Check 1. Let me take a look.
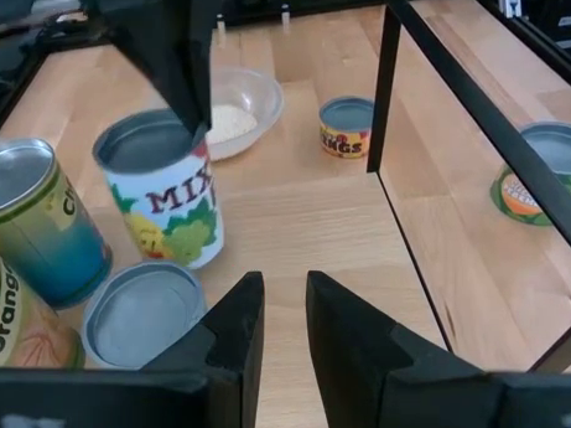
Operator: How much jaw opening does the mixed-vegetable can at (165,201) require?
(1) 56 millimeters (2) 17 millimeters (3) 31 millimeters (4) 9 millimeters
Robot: 1
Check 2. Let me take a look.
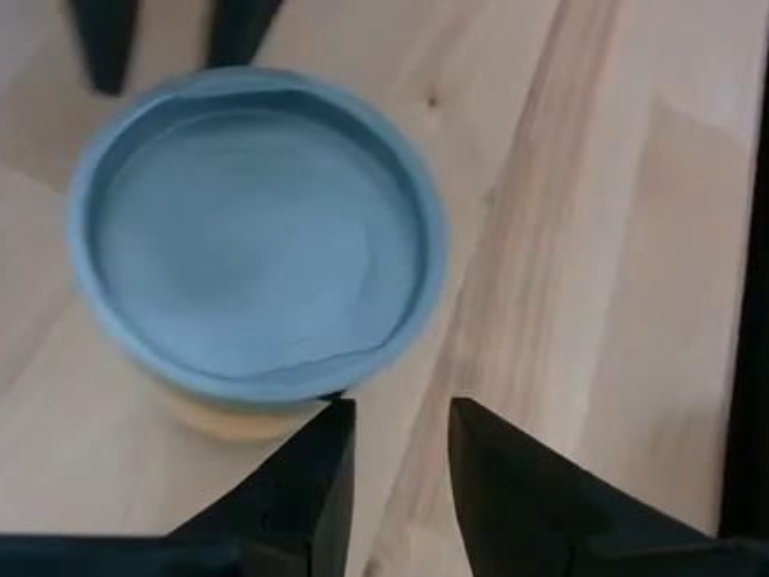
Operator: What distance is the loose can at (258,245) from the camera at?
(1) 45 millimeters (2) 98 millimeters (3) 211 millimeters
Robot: 2
